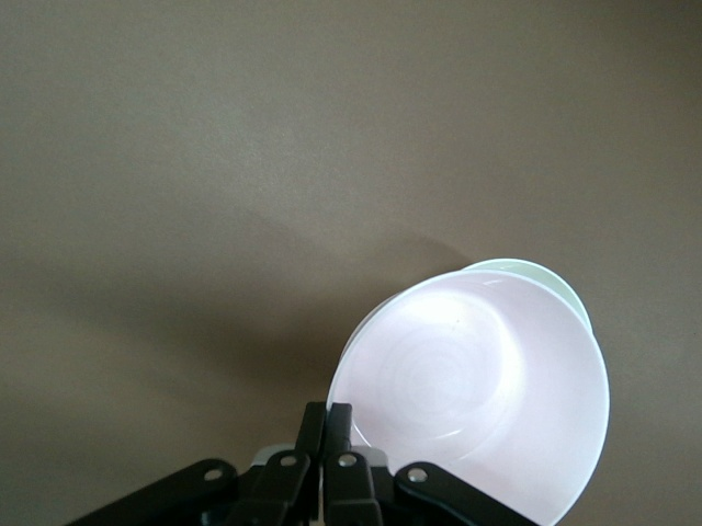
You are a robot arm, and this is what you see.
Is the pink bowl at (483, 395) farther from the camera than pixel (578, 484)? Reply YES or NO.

YES.

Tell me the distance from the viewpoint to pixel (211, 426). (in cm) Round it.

26

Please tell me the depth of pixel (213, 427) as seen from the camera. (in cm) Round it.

26

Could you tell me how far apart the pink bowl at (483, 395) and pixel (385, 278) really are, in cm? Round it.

9

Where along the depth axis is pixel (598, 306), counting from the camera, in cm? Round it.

30

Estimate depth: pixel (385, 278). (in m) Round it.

0.27

